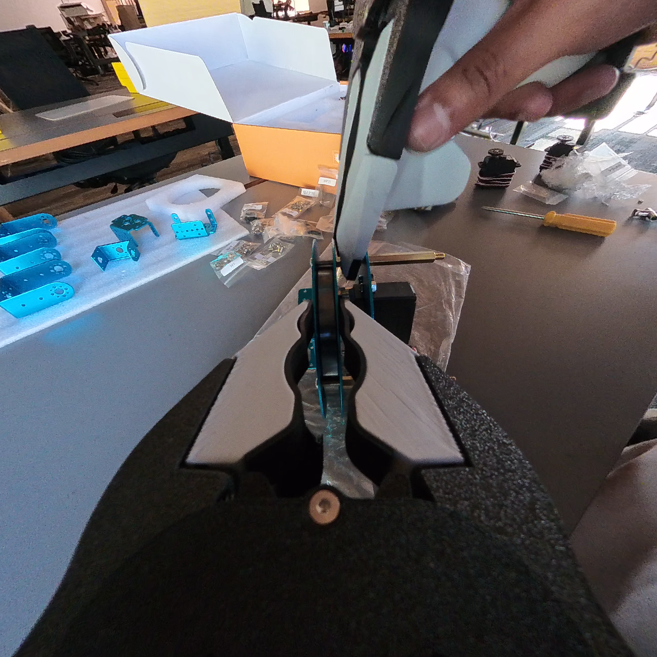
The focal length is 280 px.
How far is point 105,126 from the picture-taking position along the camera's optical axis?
890 millimetres

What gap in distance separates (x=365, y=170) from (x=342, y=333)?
72 mm

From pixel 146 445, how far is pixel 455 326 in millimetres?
255

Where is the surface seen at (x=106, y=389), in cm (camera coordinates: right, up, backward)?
(-20.1, -5.6, -24.9)

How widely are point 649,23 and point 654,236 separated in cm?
34.4

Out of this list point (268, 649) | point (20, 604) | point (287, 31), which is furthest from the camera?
point (287, 31)

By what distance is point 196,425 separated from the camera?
0.071 meters

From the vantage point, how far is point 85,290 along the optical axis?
0.339 meters

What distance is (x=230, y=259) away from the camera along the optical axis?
35.3 centimetres

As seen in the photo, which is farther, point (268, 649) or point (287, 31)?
point (287, 31)

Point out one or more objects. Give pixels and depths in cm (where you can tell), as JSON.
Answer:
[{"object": "foam sheet", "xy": [89, 281], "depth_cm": 35.2}, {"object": "yellow screwdriver", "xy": [576, 224], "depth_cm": 33.1}, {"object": "blue disc assembly", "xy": [325, 284], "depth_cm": 15.0}, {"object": "orange box", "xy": [284, 156], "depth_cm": 45.7}, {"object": "black servo", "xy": [394, 312], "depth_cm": 17.5}, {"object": "clear plastic bag", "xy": [444, 302]}]

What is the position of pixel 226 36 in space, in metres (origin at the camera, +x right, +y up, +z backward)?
(-0.246, 0.706, -0.666)

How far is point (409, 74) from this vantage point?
3.79 inches

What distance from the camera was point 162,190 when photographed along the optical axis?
1.691 feet

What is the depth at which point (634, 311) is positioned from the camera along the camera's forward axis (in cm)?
25.5

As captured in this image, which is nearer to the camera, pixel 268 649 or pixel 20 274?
pixel 268 649

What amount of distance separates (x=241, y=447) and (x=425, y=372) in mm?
58

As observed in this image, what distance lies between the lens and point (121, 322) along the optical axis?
0.303 m
